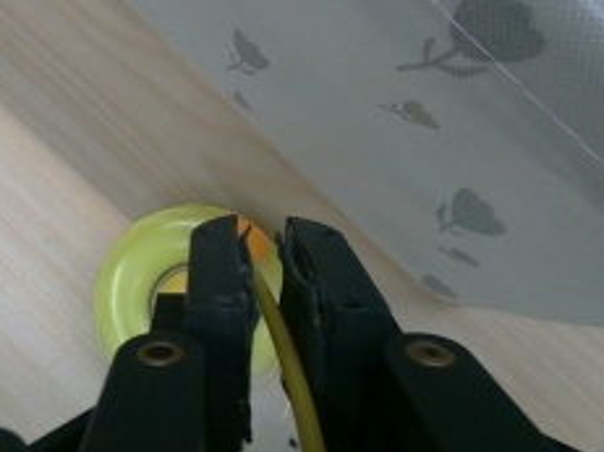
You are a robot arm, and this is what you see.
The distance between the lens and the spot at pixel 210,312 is 78 millimetres.
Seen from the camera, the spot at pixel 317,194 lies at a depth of 299 millimetres.
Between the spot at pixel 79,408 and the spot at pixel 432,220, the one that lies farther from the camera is the spot at pixel 79,408.
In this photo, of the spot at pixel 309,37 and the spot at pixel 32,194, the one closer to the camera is the spot at pixel 309,37.
